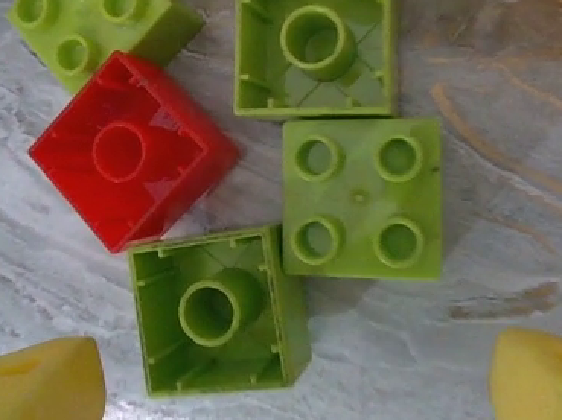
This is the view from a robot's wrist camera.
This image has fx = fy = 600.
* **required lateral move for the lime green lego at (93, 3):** Left.
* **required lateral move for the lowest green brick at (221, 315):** Left.
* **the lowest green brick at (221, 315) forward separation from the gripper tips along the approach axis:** 31mm.
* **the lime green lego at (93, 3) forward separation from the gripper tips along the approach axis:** 67mm.
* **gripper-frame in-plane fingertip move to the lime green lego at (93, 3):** Left: 46mm, then up: 42mm.
